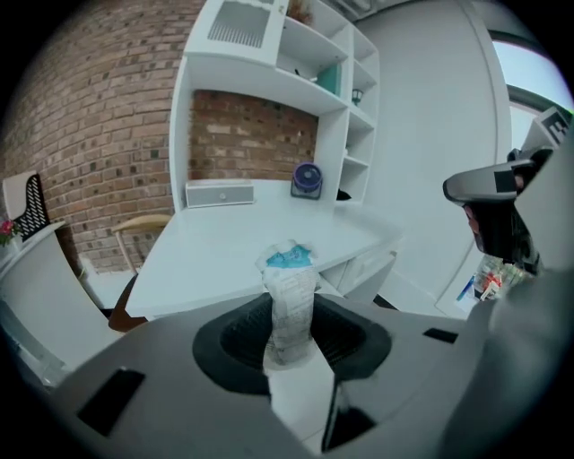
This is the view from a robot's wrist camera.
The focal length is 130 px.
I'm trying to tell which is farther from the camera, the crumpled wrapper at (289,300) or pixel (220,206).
pixel (220,206)

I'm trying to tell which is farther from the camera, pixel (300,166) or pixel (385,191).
pixel (385,191)

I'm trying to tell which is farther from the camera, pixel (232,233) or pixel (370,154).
pixel (370,154)

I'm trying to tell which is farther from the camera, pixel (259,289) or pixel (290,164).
pixel (290,164)

